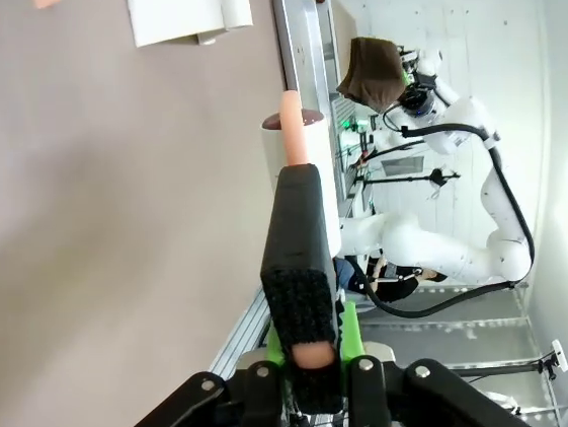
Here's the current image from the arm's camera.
- the point at (x=201, y=29) depth (from camera): 31.1 cm
- the point at (x=63, y=420) depth (from camera): 20.0 cm
- the point at (x=196, y=42) depth (from camera): 39.9 cm
- the point at (x=492, y=21) depth (from camera): 304.7 cm
- the point at (x=543, y=189) depth (from camera): 345.0 cm
